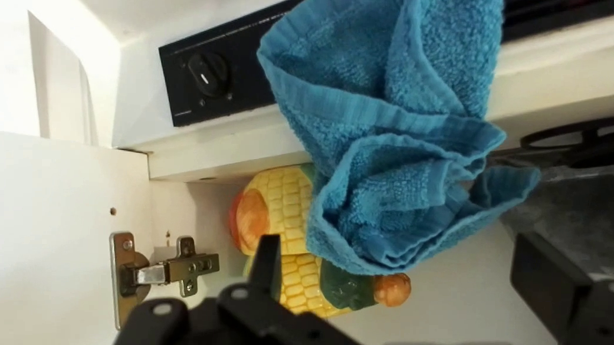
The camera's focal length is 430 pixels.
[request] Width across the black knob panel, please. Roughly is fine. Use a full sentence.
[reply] From the image, the width of the black knob panel is estimated at 0.02 m.
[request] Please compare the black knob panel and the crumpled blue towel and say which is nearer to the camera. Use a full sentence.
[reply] In the depth comparison of the black knob panel and the crumpled blue towel, the closer one is the crumpled blue towel.
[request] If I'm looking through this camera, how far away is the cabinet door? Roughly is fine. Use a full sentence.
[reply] The camera sees the cabinet door at a depth of 0.24 m.
